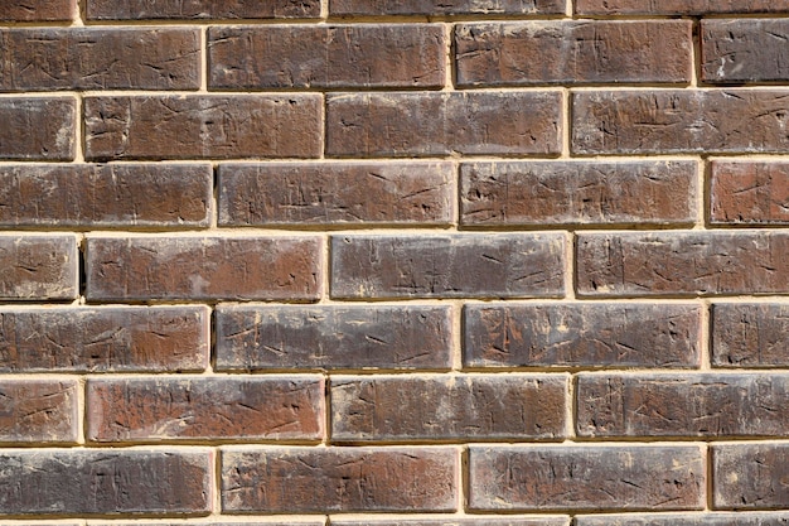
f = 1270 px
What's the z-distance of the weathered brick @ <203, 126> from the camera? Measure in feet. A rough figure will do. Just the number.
4

